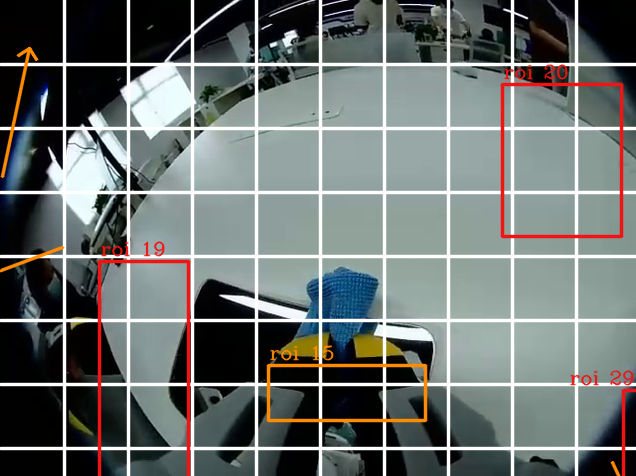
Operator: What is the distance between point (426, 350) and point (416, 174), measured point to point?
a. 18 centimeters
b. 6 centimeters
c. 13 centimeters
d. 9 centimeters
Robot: a
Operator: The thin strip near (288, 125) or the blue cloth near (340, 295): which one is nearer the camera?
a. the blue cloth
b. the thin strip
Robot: a
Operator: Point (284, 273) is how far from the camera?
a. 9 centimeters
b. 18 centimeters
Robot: b
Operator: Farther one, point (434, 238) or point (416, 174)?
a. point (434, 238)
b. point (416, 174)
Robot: b
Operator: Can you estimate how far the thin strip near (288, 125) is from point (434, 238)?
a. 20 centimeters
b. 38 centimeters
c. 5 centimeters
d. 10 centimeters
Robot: b
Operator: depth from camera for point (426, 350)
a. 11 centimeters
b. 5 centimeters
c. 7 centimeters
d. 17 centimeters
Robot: a
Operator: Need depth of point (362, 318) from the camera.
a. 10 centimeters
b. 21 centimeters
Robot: a
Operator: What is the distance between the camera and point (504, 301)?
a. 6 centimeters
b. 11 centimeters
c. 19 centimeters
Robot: b
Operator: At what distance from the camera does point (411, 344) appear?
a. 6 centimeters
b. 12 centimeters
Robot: b
